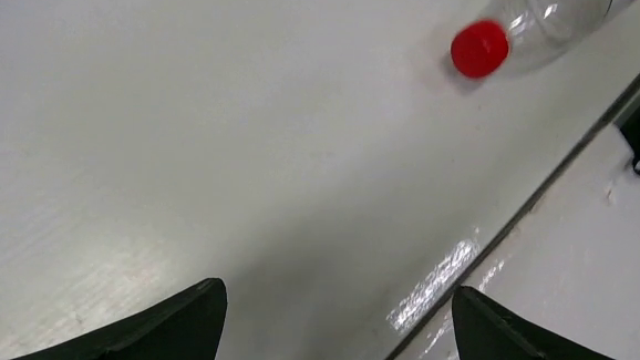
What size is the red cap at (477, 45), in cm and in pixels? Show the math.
True size ≈ 3.0 cm
Edges: (462, 30), (498, 67)
Size in pixels = √((498 − 462)² + (67 − 30)²) = 52 px
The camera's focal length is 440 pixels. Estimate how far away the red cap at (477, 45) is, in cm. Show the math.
Distance from the camera = focal length × true size ÷ size in pixels = 440 × 3.0 ÷ 52 = 25.4 cm
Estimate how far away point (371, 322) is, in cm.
25.3
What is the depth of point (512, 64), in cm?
30.8
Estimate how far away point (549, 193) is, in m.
0.304
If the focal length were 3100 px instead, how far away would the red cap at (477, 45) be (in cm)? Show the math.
Distance from the camera = focal length × true size ÷ size in pixels = 3100 × 3.0 ÷ 52 = 178.8 cm
